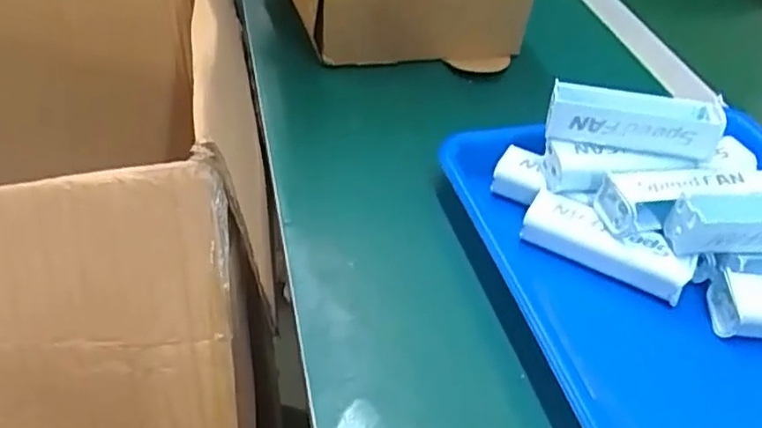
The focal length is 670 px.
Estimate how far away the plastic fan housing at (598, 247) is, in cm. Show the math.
Edge pixels: (528, 209), (690, 280)
True size ≈ 10.9 cm
Size in the image = √((690 - 528)² + (280 - 209)²) = 177 px
Depth = focal length × true size / size in the image = 670 × 10.9 / 177 = 41.3 cm
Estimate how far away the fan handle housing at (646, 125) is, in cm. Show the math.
Edge pixels: (549, 109), (723, 134)
True size ≈ 10.9 cm
Size in the image = √((723 - 549)² + (134 - 109)²) = 176 px
Depth = focal length × true size / size in the image = 670 × 10.9 / 176 = 41.5 cm
